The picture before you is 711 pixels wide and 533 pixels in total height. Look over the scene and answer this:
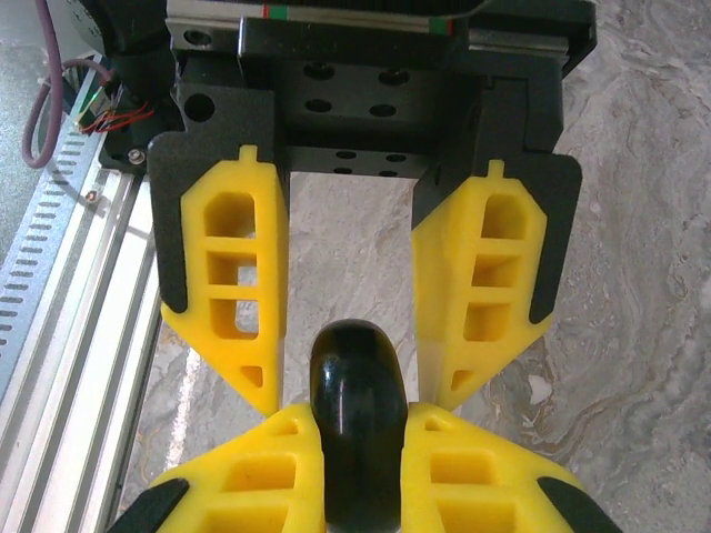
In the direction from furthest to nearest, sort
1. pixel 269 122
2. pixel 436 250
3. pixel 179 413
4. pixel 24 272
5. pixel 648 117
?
pixel 648 117 → pixel 24 272 → pixel 179 413 → pixel 436 250 → pixel 269 122

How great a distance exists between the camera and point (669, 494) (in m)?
0.301

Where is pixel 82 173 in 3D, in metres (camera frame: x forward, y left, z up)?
(0.386, 0.247, 0.083)

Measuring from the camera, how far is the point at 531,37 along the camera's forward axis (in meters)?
0.095

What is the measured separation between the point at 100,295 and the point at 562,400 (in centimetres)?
36.8

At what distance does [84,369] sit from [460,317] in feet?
1.064

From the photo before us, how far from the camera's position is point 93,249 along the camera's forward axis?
35.9cm

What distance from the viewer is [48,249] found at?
1.172ft

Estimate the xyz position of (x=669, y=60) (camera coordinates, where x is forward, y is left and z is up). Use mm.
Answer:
(473, -343, 226)

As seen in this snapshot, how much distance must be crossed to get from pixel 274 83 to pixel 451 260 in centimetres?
5.5

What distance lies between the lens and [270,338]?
0.096 meters

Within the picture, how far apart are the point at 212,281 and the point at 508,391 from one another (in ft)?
0.945

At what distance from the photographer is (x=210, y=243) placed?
0.297 feet

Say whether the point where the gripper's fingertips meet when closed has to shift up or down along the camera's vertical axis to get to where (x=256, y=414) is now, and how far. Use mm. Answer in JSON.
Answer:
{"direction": "down", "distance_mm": 72}

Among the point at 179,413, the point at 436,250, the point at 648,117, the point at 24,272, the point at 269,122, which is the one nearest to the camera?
the point at 269,122

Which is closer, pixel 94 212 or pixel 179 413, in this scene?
pixel 179 413

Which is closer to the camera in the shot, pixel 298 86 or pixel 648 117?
pixel 298 86

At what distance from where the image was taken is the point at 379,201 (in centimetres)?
38.6

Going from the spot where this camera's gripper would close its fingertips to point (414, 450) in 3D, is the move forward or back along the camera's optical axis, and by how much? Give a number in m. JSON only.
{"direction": "back", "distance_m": 0.022}

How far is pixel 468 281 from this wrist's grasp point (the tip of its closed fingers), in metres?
0.040

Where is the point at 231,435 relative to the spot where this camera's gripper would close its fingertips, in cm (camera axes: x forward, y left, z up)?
(21.2, 9.0, -8.5)

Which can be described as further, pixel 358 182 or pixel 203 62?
pixel 358 182

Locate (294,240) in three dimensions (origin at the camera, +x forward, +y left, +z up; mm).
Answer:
(369, 53, 22)

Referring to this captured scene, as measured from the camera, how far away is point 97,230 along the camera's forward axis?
14.38 inches

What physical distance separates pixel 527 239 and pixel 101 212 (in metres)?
0.381

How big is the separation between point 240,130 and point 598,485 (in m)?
0.340

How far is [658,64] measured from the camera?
1.540 ft
